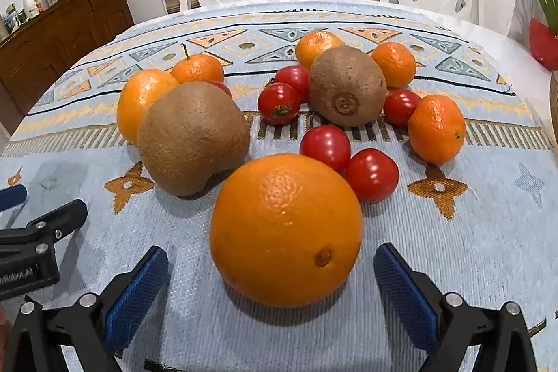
What gripper opening do I need for the big orange at (287, 221), in cm? Reply in plain English.

5 cm wide.

What depth would a depth sensor at the camera report for the big orange at (287, 221), in cm? Reply in plain English.

Roughly 7 cm.

